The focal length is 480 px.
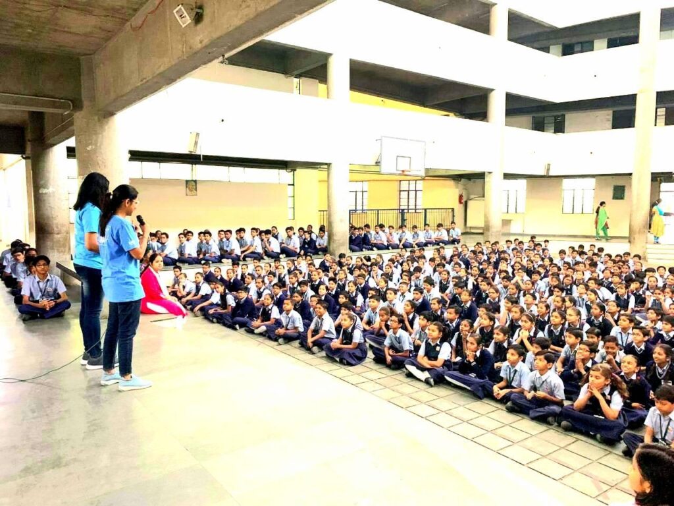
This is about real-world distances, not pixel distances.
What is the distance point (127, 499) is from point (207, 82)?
9.30 metres

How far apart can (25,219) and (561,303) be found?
1530 cm

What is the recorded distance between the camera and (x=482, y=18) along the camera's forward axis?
54.6ft

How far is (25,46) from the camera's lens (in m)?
5.59

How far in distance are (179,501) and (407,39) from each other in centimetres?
1352

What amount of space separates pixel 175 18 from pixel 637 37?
19520mm

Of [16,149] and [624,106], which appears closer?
[16,149]

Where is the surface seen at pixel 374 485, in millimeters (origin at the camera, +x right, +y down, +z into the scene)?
(217, 1333, 2756)

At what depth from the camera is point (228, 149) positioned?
418 inches

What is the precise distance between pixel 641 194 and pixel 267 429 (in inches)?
644

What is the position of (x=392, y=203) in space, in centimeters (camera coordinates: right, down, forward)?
(253, -223, 2186)

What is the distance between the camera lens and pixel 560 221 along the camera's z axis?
1964 cm

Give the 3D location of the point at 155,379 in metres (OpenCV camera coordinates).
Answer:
(-1.64, 1.15, 4.36)

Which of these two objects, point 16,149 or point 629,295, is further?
point 16,149

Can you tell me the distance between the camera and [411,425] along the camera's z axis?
369 centimetres

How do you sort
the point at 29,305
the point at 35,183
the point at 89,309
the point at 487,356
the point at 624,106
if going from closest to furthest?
the point at 89,309, the point at 487,356, the point at 29,305, the point at 35,183, the point at 624,106

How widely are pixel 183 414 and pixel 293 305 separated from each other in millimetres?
3578

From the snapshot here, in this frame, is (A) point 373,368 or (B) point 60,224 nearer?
(A) point 373,368

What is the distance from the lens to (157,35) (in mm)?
4164

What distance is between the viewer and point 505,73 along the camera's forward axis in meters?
15.9

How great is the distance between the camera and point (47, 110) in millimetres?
6488

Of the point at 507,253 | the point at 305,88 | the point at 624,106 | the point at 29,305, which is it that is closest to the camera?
the point at 29,305

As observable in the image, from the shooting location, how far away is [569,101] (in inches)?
715
